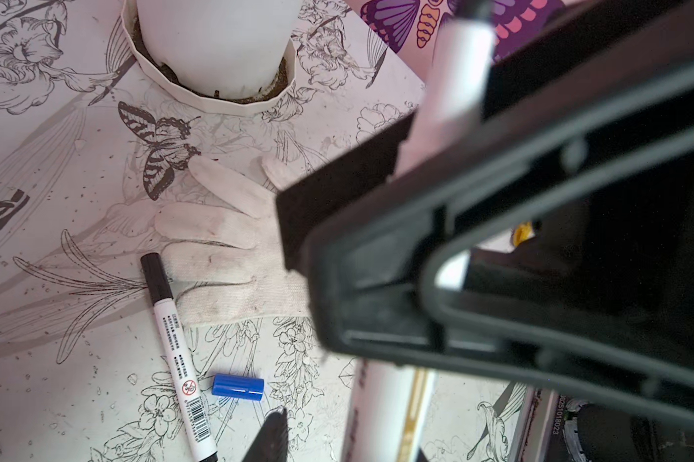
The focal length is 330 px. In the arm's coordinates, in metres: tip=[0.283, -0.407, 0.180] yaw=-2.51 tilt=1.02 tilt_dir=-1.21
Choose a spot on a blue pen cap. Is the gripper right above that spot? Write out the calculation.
Blue pen cap: pixel (241, 388)
Going straight down, the gripper lands at: (239, 433)
Error right in the image ≈ -0.004 m
Error up in the image ≈ 0.027 m
Image right, in the arm's axes = (cos(yaw), sin(yaw)) = (cos(-2.51), sin(-2.51)) = (-0.807, -0.590)
Image up, in the arm's axes = (-sin(yaw), cos(yaw)) = (0.590, -0.807)
Move = error right × image right + error up × image up = -0.004 × (-0.807, -0.590) + 0.027 × (0.590, -0.807) = (0.019, -0.019) m
Goal = tip + move = (0.283, -0.407) + (0.019, -0.019) = (0.302, -0.426) m
Distance to move = √(0.019² + (-0.019)²) = 0.027 m
Lined up (within 0.02 m)? 0.027 ≥ 0.02, so no
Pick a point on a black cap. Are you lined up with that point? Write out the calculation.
Black cap: pixel (152, 268)
Going straight down, the gripper lands at: (239, 433)
Error right in the image ≈ -0.076 m
Error up in the image ≈ 0.096 m
Image right, in the arm's axes = (cos(yaw), sin(yaw)) = (cos(-2.51), sin(-2.51)) = (-0.807, -0.590)
Image up, in the arm's axes = (-sin(yaw), cos(yaw)) = (0.590, -0.807)
Move = error right × image right + error up × image up = -0.076 × (-0.807, -0.590) + 0.096 × (0.590, -0.807) = (0.118, -0.033) m
Goal = tip + move = (0.283, -0.407) + (0.118, -0.033) = (0.401, -0.440) m
Distance to move = √(0.118² + (-0.033)²) = 0.123 m
Lined up (within 0.02 m)? 0.123 ≥ 0.02, so no
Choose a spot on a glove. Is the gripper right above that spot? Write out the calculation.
Glove: pixel (261, 291)
Going straight down, the gripper lands at: (239, 433)
Error right in the image ≈ 0.002 m
Error up in the image ≈ 0.095 m
Image right, in the arm's axes = (cos(yaw), sin(yaw)) = (cos(-2.51), sin(-2.51)) = (-0.807, -0.590)
Image up, in the arm's axes = (-sin(yaw), cos(yaw)) = (0.590, -0.807)
Move = error right × image right + error up × image up = 0.002 × (-0.807, -0.590) + 0.095 × (0.590, -0.807) = (0.054, -0.078) m
Goal = tip + move = (0.283, -0.407) + (0.054, -0.078) = (0.337, -0.485) m
Distance to move = √(0.054² + (-0.078)²) = 0.095 m
Lined up (within 0.02 m)? 0.095 ≥ 0.02, so no
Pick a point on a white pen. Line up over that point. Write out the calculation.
White pen: pixel (165, 309)
Going straight down, the gripper lands at: (239, 433)
Error right in the image ≈ -0.062 m
Error up in the image ≈ 0.070 m
Image right, in the arm's axes = (cos(yaw), sin(yaw)) = (cos(-2.51), sin(-2.51)) = (-0.807, -0.590)
Image up, in the arm's axes = (-sin(yaw), cos(yaw)) = (0.590, -0.807)
Move = error right × image right + error up × image up = -0.062 × (-0.807, -0.590) + 0.070 × (0.590, -0.807) = (0.091, -0.020) m
Goal = tip + move = (0.283, -0.407) + (0.091, -0.020) = (0.374, -0.427) m
Distance to move = √(0.091² + (-0.020)²) = 0.093 m
Lined up before the move (within 0.02 m)? 0.093 ≥ 0.02, so no
